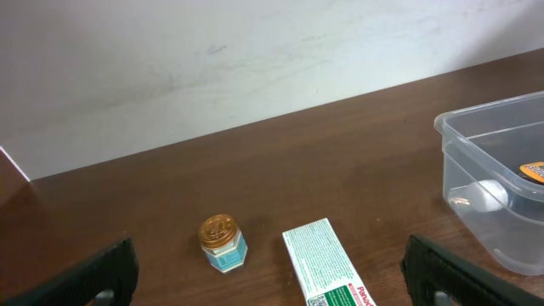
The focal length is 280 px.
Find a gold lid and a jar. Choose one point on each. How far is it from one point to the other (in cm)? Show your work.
Gold lid: pixel (218, 229), depth ≈ 28.3 cm
Jar: pixel (223, 246), depth ≈ 27.6 cm
Offset across the image ≈ 1.6 cm
Depth offset = 28.3 - 27.6 = 0.7 cm
Total distance = √(offset across the image² + depth offset²) = √(1.6² + 0.7²) = 1.7 cm
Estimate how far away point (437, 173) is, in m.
0.349
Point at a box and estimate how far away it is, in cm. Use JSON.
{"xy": [333, 287], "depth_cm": 22.1}
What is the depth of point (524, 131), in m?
0.280
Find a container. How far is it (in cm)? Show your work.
Position in the image: (491, 132)
Opposite edges: (489, 104), (489, 252)
Span in the image = 252 - 104 = 148 px
Real span ≈ 14.0 cm
Depth = focal length · real span / span in the image = 280 · 14.0 / 148 = 26.5 cm
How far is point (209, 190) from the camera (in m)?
0.441
